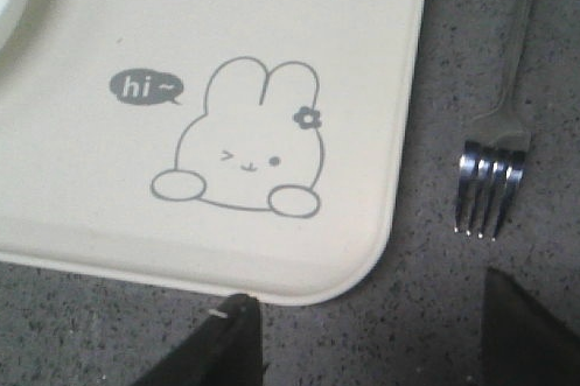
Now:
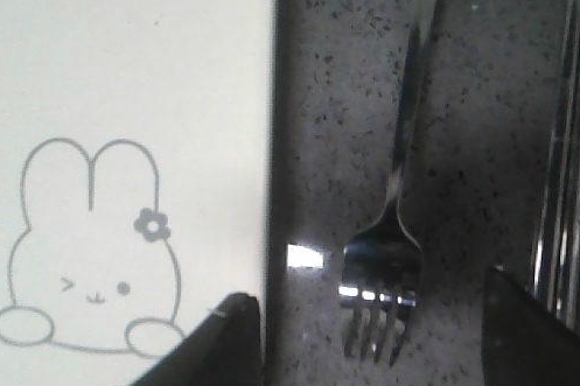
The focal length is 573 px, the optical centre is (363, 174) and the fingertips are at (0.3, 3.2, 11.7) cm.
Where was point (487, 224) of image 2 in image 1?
[572, 139]
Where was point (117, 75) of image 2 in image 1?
[300, 23]
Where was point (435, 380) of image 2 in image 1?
[533, 254]
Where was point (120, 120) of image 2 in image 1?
[297, 49]
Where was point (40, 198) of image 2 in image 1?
[221, 94]
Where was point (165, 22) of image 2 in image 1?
out of view
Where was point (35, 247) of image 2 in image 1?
[207, 127]
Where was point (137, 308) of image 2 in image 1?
[282, 176]
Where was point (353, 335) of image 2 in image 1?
[464, 199]
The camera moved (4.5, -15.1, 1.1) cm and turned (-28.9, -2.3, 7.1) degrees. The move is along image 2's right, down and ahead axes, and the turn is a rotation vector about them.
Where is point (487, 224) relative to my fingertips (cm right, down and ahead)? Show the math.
Match in image 1: (572, 139)
Lens distortion: small
With the camera's turn undone = (572, 139) rotated by (28.9, 2.3, -7.1) degrees = (616, -229)
Shift in y = -229 − 224 = -453 px
Pixels from centre = -229 − 174 = -403 px
Depth = (focal length × move down − pixels from centre × move ahead) / shift = (573 × (-15.1) − (-403) × 1.1) / (-453) = (-8652.3 − (-443.3)) / (-453) = -8209 / (-453) = 18.1 cm
Right of the camera = (x − centre x) × depth / focal length = (487 − 363) × 18.1 / 573 = 3.9 cm
Down from the camera = (y − centre y) × depth / focal length = (224 − 174) × 18.1 / 573 = 1.6 cm
Offset = (right, down, depth) − fingertips = (3.9, 1.6, 18.1) − (0.3, 3.2, 11.7) = (3.6, -1.6, 6.4) cm
Between the fingers? no
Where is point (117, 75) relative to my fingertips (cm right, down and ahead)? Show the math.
Match in image 1: (300, 23)
Lens distortion: small
With the camera's turn undone = (300, 23) rotated by (28.9, 2.3, -7.1) degrees = (261, -357)
Shift in y = -357 − 75 = -432 px
Pixels from centre = -357 − 174 = -531 px
Depth = (focal length × move down − pixels from centre × move ahead) / shift = (573 × (-15.1) − (-531) × 1.1) / (-432) = (-8652.3 − (-584.1)) / (-432) = -8068.2 / (-432) = 18.7 cm
Right of the camera = (x − centre x) × depth / focal length = (117 − 363) × 18.7 / 573 = -8.0 cm
Down from the camera = (y − centre y) × depth / focal length = (75 − 174) × 18.7 / 573 = -3.2 cm
Offset = (right, down, depth) − fingertips = (-8.0, -3.2, 18.7) − (0.3, 3.2, 11.7) = (-8.3, -6.4, 7.0) cm
Between the fingers? no
